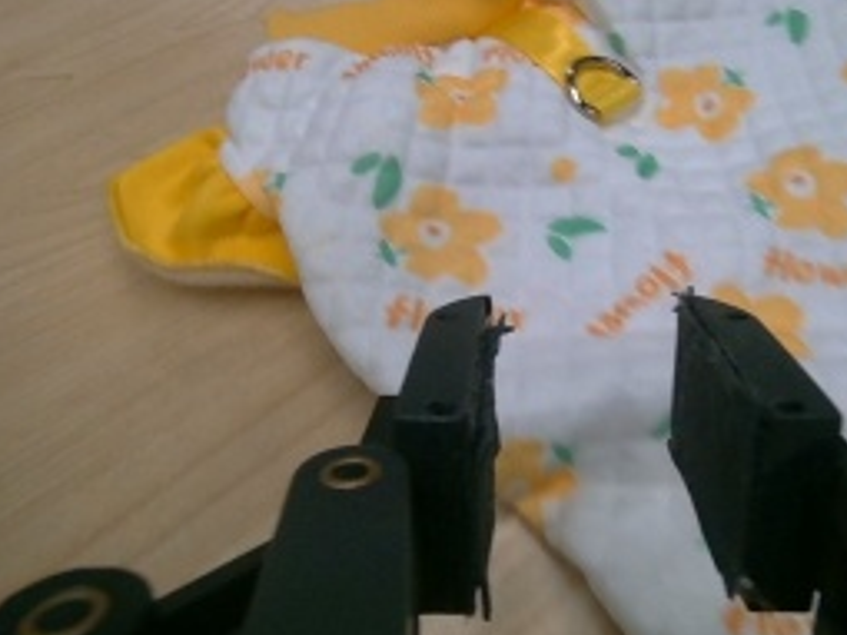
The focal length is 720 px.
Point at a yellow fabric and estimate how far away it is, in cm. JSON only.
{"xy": [190, 224], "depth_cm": 18.4}
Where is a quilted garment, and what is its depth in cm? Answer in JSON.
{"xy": [845, 177], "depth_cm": 18.4}
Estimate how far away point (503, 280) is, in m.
0.172
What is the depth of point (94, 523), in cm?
15.5
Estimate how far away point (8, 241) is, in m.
0.199
